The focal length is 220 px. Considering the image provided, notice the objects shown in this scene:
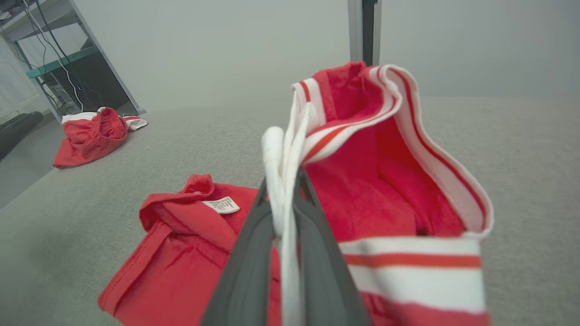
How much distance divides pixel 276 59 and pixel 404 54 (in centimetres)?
37.4

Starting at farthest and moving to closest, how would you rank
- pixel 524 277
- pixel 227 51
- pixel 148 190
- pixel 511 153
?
1. pixel 227 51
2. pixel 148 190
3. pixel 511 153
4. pixel 524 277

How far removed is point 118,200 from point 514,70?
2.844 ft

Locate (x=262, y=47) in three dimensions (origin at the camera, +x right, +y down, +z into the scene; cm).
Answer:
(-8.3, -35.6, 69.5)

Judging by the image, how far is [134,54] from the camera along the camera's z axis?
34.50 inches

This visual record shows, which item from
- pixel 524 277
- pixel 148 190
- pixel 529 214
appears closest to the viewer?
pixel 524 277

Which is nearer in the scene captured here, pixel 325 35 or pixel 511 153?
pixel 511 153

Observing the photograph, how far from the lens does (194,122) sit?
0.463 metres

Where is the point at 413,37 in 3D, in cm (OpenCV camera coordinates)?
(32.0, -31.5, 55.8)

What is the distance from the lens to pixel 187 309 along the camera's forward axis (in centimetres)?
17.3

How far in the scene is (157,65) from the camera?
875 millimetres

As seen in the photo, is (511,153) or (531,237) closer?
(531,237)

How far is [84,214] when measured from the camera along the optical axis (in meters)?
0.299

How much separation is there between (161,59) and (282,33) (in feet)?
1.683

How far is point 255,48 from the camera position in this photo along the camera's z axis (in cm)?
70.5

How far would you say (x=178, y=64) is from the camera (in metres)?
0.839

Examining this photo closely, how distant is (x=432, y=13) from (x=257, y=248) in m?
0.681

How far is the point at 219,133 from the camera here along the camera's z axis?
39.0cm

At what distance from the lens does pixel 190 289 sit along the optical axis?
0.603 feet

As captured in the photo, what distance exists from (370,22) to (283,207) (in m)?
0.665

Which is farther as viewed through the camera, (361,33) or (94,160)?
(361,33)

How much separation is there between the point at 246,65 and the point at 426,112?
61.2 cm

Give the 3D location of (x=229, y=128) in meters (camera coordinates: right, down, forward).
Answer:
(-0.107, -0.057, 0.398)
